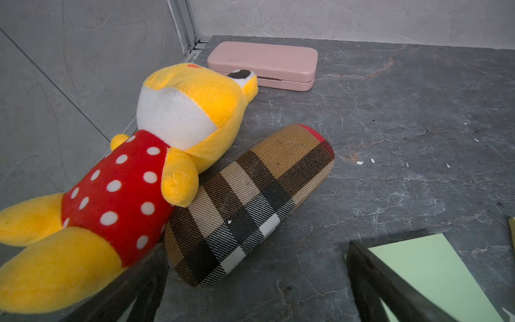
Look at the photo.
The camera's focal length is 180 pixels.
[request] Self-check: in my camera frame, up or down to aim at the thin green page at (424, 259)?
[reply] Down.
[request] Compute the distance along the gripper's forward axis from the finger tips to the thin green page at (424, 259). Roughly is fine. Write numbers in words.
[reply] Twenty millimetres.
[request] Do I correct left or right to get aligned with the thin green page at (424, 259)?
[reply] Right.
